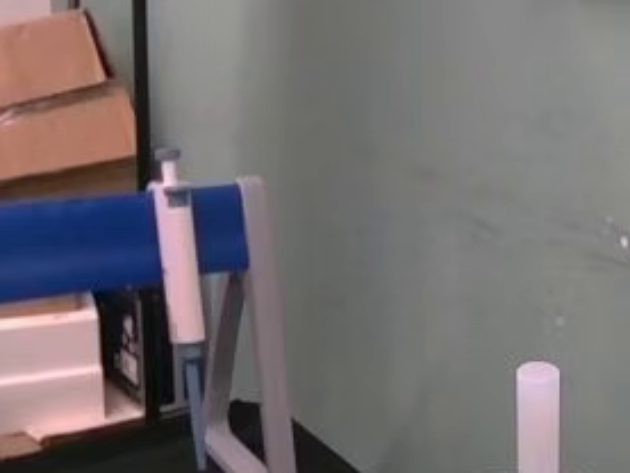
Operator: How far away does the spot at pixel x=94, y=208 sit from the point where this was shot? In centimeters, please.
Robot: 69.5 cm or so.
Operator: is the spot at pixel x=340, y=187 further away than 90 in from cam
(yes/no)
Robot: No
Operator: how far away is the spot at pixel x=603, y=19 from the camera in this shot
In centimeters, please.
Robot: It's roughly 83.8 cm from the lens.
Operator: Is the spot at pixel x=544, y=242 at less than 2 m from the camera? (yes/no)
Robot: Yes
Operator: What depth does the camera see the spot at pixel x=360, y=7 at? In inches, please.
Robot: It's about 48.3 in away.
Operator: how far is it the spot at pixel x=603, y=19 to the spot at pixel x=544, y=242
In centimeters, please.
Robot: Close to 25.3 cm.
